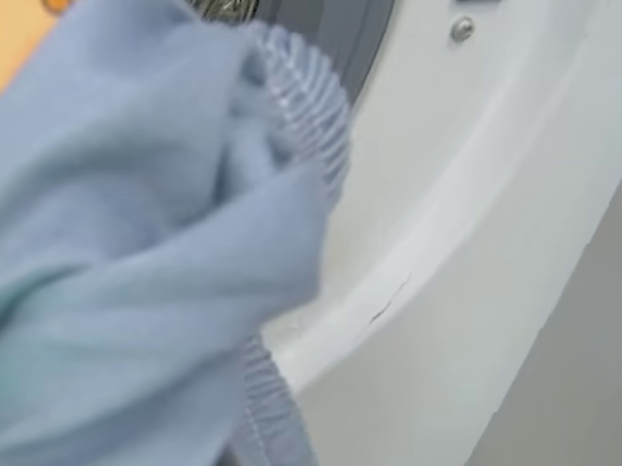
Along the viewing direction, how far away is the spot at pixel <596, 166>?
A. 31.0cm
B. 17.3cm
A

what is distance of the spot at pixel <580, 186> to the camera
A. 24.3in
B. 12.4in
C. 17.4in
B

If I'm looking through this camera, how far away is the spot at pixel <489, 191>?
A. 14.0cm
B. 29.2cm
B

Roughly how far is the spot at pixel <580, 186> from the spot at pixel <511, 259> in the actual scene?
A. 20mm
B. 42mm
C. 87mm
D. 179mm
B

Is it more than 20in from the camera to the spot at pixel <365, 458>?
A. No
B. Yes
A

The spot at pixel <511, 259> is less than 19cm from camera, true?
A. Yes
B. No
B

